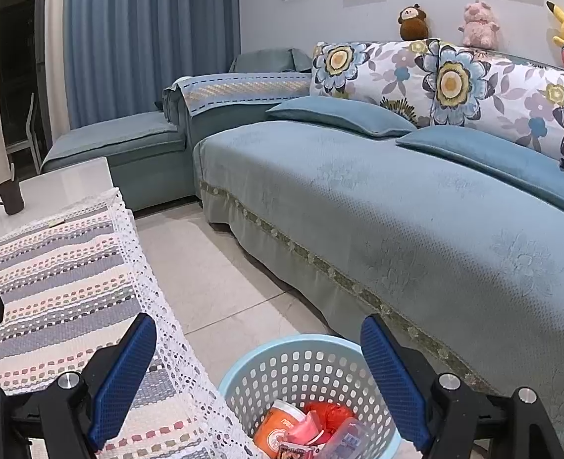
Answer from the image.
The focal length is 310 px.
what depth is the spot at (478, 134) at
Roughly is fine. 75 centimetres.
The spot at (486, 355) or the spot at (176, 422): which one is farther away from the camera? The spot at (486, 355).
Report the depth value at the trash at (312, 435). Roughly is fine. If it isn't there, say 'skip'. 43 centimetres.
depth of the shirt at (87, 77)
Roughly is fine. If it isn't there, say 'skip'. skip
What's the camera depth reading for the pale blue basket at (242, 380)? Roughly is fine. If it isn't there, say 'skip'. 44 centimetres.
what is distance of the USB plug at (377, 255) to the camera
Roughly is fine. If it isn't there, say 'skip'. skip
